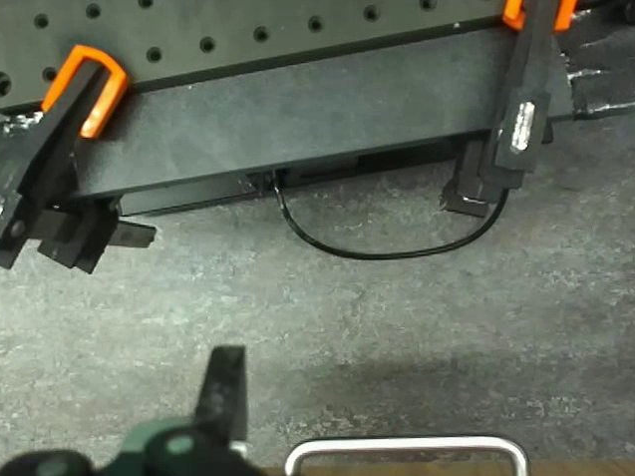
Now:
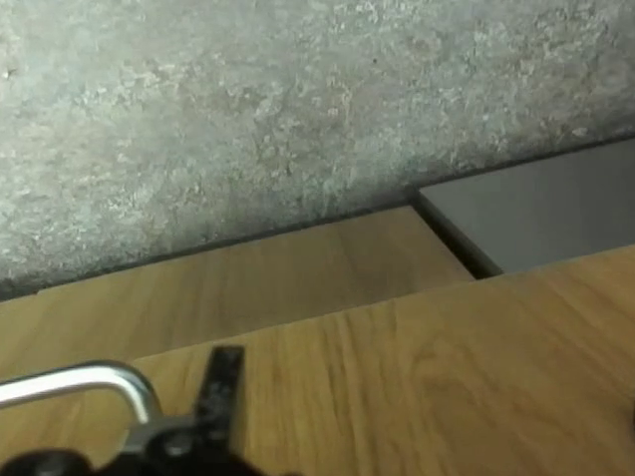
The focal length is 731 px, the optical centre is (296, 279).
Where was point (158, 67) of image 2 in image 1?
[355, 415]
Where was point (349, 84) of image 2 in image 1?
hidden
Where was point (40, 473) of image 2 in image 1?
on the gripper
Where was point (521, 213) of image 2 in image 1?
out of view
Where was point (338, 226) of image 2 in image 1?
out of view
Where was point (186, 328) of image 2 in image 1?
out of view
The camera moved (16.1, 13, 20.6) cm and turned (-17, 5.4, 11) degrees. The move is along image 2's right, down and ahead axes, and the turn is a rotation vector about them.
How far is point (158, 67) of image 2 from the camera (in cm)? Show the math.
In image 1: (355, 415)
Lens distortion: small
With the camera's turn undone = (355, 415) rotated by (17, -5.4, -11) degrees = (289, 190)
Parallax in x = 289 − 158 = 131 px
Pixels from centre = 289 − 296 = -7 px
Depth = (focal length × move right − pixels from centre × move ahead) ÷ parallax = (731 × 16.1 − (-7) × 20.6) ÷ 131 = (11769.1 − (-144.2)) ÷ 131 = 11913.3 ÷ 131 = 90.9 cm
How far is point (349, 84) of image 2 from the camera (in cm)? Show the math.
In image 1: hidden, so can't triangulate
Depth ≈ 90.7 cm
